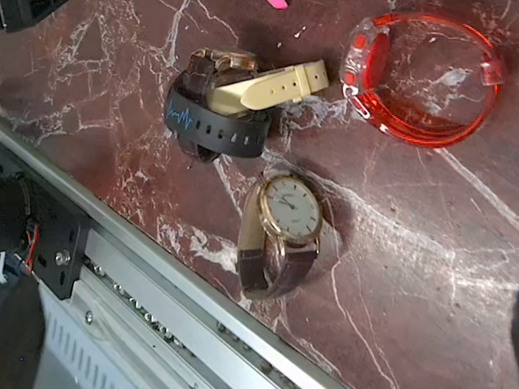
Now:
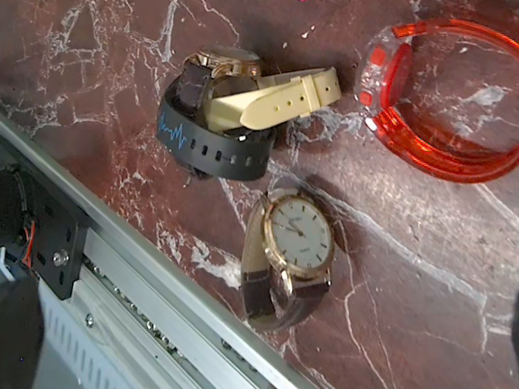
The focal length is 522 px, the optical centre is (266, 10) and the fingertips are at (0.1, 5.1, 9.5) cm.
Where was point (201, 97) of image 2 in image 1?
[205, 86]
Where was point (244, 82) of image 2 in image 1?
[243, 75]
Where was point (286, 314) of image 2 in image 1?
[277, 285]
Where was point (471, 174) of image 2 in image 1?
[440, 144]
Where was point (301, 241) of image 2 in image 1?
[293, 213]
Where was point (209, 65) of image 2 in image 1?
[213, 58]
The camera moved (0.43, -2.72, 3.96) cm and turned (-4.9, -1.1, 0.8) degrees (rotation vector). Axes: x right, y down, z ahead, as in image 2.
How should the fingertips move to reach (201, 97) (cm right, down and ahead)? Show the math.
In image 1: (205, 86)
Lens distortion: small
With the camera's turn undone = (205, 86) rotated by (4.9, 1.1, -0.8) degrees = (216, 42)
Parallax in y = 42 − 97 = -55 px
Pixels from centre = 42 − 10 = 32 px
Depth = (focal length × move down − pixels from centre × move ahead) / parallax = (522 × (-2.72) − 32 × 3.96) / (-55) = (-1419.84 − 126.72) / (-55) = -1546.56 / (-55) = 28.1 cm
Right of the camera ≈ -3.5 cm
Down from the camera ≈ 4.4 cm
From the fingertips = (right, down, depth) − fingertips = (-3.5, 4.4, 28.1) − (0.1, 5.1, 9.5) = (-3.6, -0.7, 18.6) cm
Between the fingers? no
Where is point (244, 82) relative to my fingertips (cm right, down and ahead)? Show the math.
In image 1: (243, 75)
Lens distortion: small
With the camera's turn undone = (243, 75) rotated by (4.9, 1.1, -0.8) degrees = (254, 30)
Parallax in y = 30 − 82 = -52 px
Pixels from centre = 30 − 10 = 20 px
Depth = (focal length × move down − pixels from centre × move ahead) / parallax = (522 × (-2.72) − 20 × 3.96) / (-52) = (-1419.84 − 79.2) / (-52) = -1499.04 / (-52) = 28.8 cm
Right of the camera ≈ -1.2 cm
Down from the camera ≈ 3.8 cm
From the fingertips = (right, down, depth) − fingertips = (-1.2, 3.8, 28.8) − (0.1, 5.1, 9.5) = (-1.3, -1.3, 19.3) cm
Between the fingers? no
